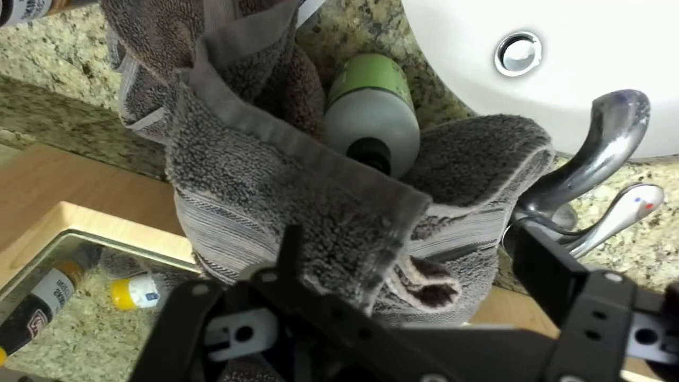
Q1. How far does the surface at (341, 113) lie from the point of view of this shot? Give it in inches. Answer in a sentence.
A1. From the lens, the surface at (341, 113) is about 9.7 in away.

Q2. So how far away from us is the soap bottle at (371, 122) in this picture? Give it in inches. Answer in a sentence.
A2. The camera sees the soap bottle at (371, 122) at a depth of 9.5 in.

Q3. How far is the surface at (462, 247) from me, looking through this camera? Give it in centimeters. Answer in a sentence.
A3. In this image, the depth of the surface at (462, 247) is roughly 28.9 cm.

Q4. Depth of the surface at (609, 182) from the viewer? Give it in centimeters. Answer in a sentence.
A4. The surface at (609, 182) has a depth from the camera of 38.2 cm.

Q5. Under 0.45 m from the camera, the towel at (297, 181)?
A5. yes

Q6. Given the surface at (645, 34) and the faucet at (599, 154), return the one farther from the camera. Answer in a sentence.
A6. When the surface at (645, 34) and the faucet at (599, 154) are compared by camera distance, the farther is the surface at (645, 34).

